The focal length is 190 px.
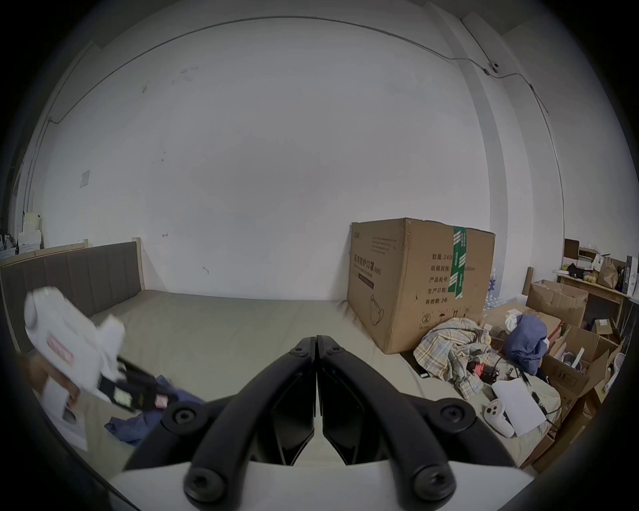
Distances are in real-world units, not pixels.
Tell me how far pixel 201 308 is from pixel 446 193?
1.821 m

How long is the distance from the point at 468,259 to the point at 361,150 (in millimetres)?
916

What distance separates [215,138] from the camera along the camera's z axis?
3.185ft

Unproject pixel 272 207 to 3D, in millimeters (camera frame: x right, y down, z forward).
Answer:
(-283, -292, 1087)

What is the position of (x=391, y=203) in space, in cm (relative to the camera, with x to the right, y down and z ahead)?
(47.5, -35.1, 116.3)

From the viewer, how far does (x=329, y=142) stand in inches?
42.06

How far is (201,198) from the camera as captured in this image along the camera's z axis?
1.019 meters

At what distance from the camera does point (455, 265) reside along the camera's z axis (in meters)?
0.599

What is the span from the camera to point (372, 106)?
1.049m

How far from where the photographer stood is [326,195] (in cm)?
111.7

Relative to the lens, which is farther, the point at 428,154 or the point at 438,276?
the point at 428,154

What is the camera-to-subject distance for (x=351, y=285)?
3.694 feet

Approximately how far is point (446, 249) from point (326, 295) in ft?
2.603

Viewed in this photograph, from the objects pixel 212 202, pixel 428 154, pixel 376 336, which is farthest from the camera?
pixel 428 154

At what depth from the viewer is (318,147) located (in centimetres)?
106.7

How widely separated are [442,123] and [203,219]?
1972mm

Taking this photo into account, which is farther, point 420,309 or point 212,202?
point 212,202

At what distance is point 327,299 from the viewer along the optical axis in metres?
1.209

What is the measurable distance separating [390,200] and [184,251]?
1.406 metres

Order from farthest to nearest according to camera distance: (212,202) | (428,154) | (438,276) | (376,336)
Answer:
1. (428,154)
2. (212,202)
3. (376,336)
4. (438,276)

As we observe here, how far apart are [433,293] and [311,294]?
760 millimetres

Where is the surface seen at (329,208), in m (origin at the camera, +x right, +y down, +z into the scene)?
(0.059, -0.290, 1.130)

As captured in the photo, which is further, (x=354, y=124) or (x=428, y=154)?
(x=428, y=154)
